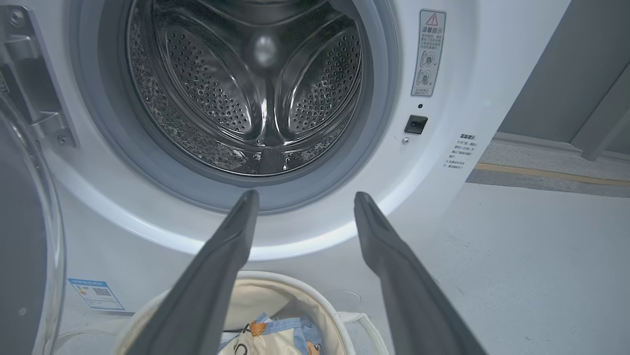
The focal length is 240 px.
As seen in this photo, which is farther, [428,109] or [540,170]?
[540,170]

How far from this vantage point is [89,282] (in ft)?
1.305

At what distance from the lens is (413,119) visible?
28.7cm

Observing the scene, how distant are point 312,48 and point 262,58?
0.369 ft

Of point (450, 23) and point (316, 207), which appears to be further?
point (316, 207)

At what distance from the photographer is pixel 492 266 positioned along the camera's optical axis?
2.527ft

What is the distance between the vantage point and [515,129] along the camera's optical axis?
4.771 feet

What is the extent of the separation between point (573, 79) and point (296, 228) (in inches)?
75.06

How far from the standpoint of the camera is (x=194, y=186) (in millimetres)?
330

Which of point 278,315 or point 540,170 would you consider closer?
point 278,315

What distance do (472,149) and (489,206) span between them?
0.978 meters

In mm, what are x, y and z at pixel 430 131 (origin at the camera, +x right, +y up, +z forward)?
(143, 51, 295)

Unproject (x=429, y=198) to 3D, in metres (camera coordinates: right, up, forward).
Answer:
(0.163, -0.038, 0.341)

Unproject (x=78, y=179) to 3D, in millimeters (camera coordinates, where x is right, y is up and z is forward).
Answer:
(-295, -9, 286)

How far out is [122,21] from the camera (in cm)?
23.6

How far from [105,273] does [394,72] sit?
0.530 m

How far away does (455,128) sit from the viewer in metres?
0.280

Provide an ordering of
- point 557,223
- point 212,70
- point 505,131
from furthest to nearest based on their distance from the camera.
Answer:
point 505,131 → point 557,223 → point 212,70

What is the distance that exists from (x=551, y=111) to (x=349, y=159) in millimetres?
1827

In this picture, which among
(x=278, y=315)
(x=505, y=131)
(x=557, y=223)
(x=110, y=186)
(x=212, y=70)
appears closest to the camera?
(x=110, y=186)

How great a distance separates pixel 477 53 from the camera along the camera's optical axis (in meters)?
0.233

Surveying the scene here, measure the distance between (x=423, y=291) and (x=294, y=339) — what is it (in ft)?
1.073

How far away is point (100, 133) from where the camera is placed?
0.261 m
